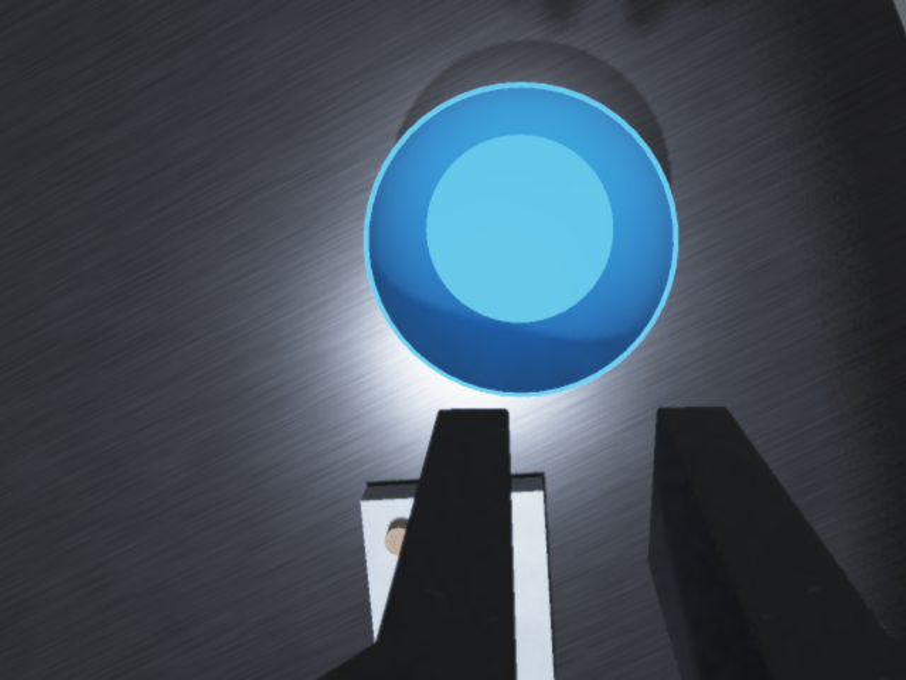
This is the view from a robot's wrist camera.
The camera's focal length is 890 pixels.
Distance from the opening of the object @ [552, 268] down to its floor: 71mm
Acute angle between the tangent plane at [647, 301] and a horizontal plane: 83 degrees
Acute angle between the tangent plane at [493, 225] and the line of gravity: 90 degrees
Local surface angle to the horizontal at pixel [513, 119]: 72 degrees
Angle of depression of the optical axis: 78 degrees
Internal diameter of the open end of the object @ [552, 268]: 121mm
